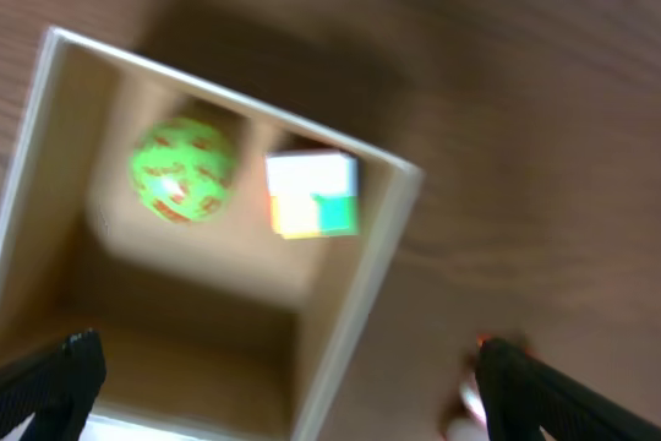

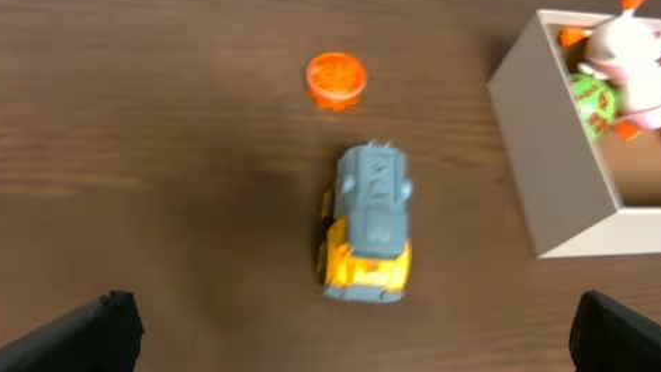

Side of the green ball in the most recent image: right.
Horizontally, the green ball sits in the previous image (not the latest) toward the left.
